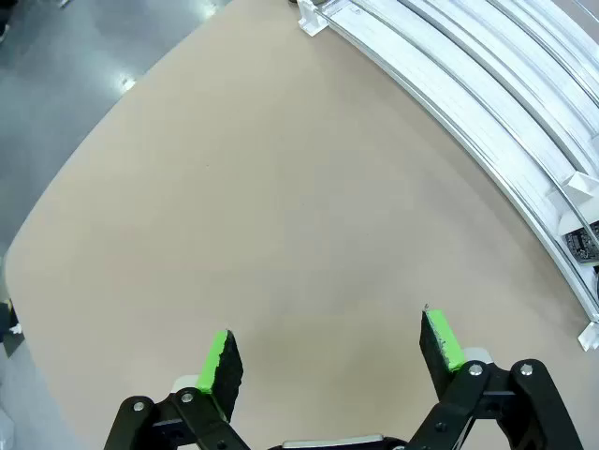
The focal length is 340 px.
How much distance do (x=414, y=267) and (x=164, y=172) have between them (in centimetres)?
22.6

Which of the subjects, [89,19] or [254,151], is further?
[89,19]

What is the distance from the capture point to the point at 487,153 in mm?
225

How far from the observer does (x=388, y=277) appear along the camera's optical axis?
23.8 cm

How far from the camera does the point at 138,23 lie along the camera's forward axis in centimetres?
147.9

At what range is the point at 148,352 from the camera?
0.273 metres

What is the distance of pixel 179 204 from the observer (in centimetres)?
28.0

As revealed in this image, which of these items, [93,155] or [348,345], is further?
[93,155]

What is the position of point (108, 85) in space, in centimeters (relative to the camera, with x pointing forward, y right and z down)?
(145.9, -99.0, -74.5)

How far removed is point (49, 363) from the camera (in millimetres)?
303

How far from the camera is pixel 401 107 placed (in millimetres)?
249

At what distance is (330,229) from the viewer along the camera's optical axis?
25.1 cm

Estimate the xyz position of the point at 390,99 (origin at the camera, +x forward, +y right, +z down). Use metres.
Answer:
(0.251, 0.074, -0.103)

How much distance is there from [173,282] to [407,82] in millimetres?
256

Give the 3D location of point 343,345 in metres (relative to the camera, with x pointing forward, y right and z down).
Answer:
(0.240, 0.034, 0.086)

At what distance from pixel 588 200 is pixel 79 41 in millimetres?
2440

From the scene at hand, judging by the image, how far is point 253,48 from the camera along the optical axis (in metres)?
0.283

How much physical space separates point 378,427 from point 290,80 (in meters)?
0.292

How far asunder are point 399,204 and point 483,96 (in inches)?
4.60

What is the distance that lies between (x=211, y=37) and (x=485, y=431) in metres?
0.434

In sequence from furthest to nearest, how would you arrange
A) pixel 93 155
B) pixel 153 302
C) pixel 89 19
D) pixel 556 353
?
pixel 89 19 → pixel 93 155 → pixel 153 302 → pixel 556 353

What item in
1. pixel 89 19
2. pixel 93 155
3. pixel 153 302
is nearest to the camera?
pixel 153 302

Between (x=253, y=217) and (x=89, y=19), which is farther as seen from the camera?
(x=89, y=19)
